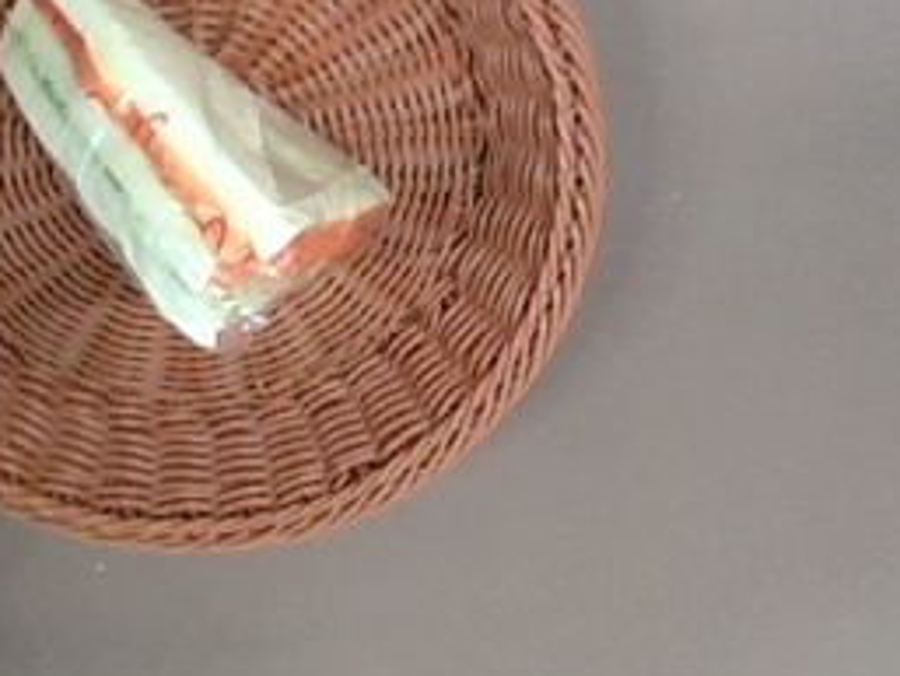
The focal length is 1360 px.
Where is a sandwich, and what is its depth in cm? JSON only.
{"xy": [222, 201], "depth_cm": 41.7}
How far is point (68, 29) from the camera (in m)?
0.458
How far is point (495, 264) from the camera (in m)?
0.498
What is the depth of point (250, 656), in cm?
58.6
